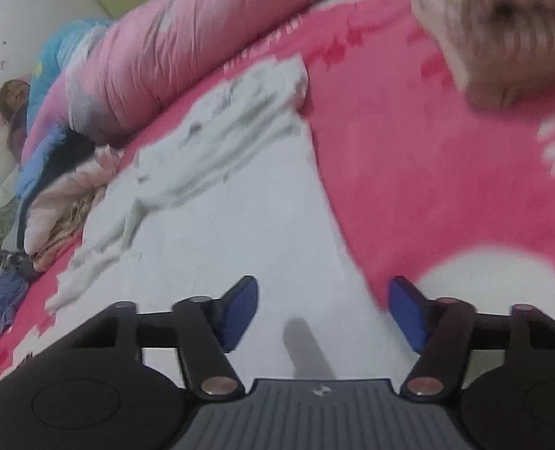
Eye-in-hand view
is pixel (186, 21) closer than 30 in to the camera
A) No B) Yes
B)
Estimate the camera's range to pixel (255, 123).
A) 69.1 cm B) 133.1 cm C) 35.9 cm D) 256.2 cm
C)
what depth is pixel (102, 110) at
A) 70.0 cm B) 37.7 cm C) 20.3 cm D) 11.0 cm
A)
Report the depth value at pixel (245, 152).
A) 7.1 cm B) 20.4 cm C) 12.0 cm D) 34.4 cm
D)
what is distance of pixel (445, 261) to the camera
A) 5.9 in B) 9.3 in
A)
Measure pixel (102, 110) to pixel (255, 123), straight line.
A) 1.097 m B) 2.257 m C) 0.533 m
C)
